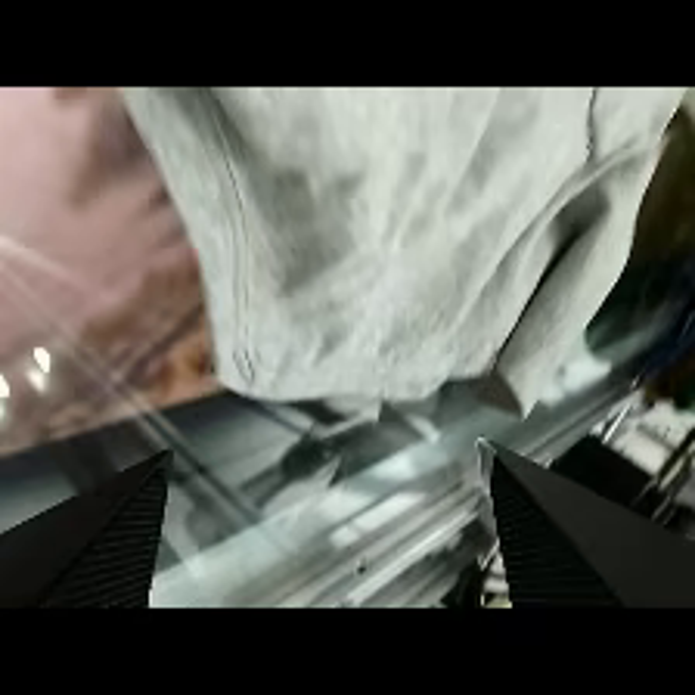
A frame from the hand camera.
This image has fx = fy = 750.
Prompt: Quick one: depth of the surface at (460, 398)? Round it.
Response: That's 43 centimeters.

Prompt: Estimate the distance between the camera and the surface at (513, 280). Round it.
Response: It's roughly 33 centimeters from the lens.

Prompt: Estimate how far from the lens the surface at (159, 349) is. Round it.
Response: About 21 centimeters.

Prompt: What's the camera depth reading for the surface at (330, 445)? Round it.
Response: Maybe 33 centimeters.

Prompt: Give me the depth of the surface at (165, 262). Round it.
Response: It's 19 centimeters away.

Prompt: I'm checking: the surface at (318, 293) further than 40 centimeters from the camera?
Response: no

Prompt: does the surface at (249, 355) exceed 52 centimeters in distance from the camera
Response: no

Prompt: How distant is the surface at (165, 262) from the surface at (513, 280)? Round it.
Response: Roughly 18 centimeters.

